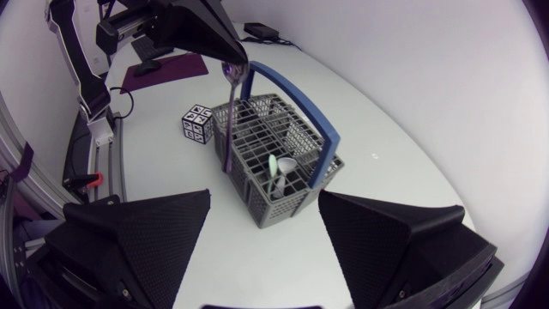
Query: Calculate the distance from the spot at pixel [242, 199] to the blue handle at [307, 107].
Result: Around 22.5 cm.
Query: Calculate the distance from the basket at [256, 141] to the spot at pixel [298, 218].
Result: Around 17.2 cm.
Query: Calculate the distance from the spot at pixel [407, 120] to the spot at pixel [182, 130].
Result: Around 77.8 cm.
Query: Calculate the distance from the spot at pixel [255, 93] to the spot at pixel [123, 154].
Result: Around 43.8 cm.
